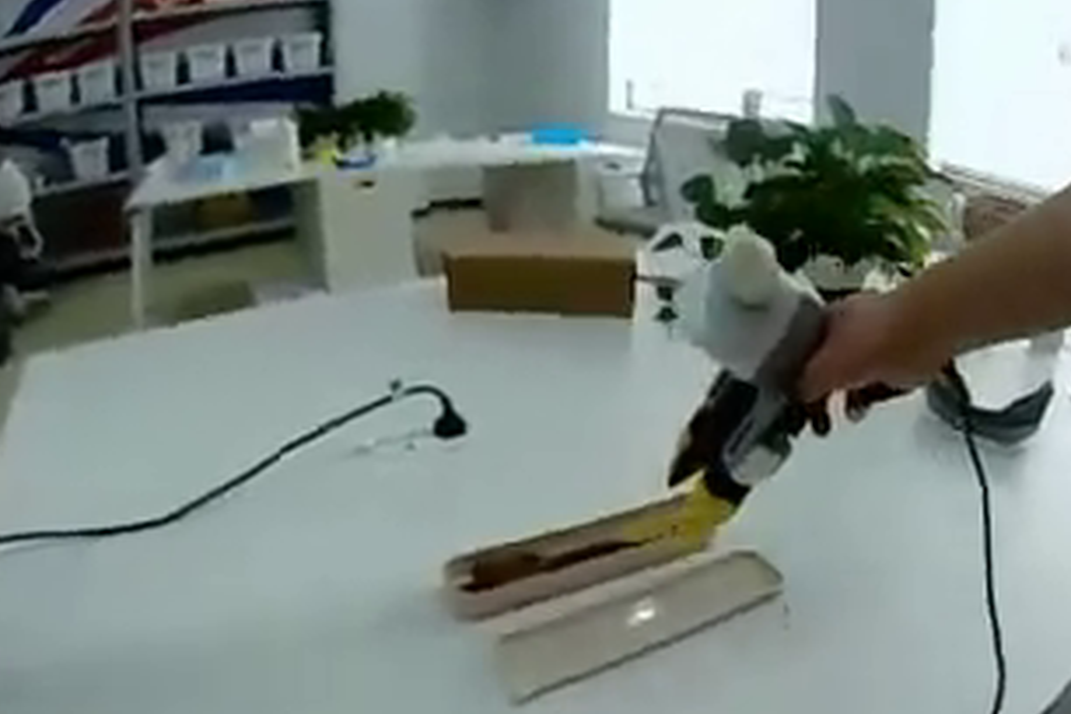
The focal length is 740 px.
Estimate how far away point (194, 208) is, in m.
4.992
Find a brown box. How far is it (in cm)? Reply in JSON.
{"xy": [516, 271], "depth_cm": 113.9}
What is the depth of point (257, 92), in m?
5.144
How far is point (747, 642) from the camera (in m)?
0.504
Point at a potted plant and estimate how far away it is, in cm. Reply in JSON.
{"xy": [845, 194], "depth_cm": 100.2}
